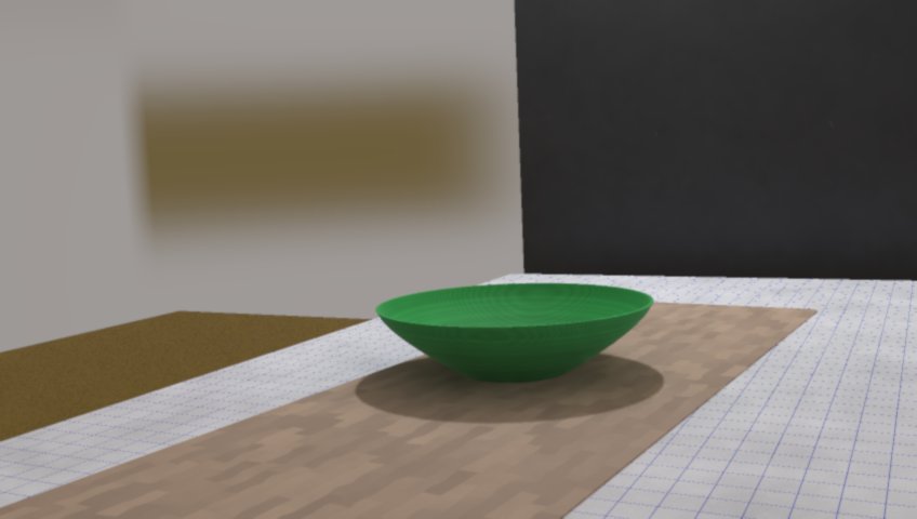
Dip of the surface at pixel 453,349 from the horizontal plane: 41 degrees
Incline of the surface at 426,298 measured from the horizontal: 56 degrees
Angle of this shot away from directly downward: 84 degrees
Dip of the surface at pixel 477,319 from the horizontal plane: 38 degrees
